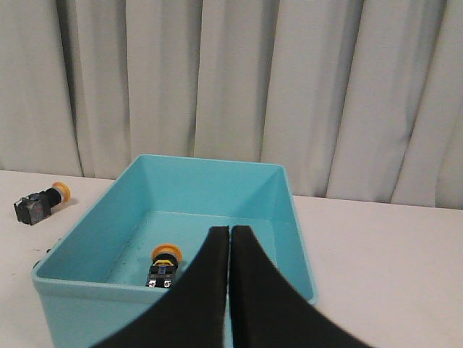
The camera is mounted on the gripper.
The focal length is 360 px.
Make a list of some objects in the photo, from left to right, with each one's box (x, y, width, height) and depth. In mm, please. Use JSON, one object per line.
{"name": "gray curtain", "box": [0, 0, 463, 208], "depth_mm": 602}
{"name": "teal plastic bin", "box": [33, 155, 284, 193], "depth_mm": 286}

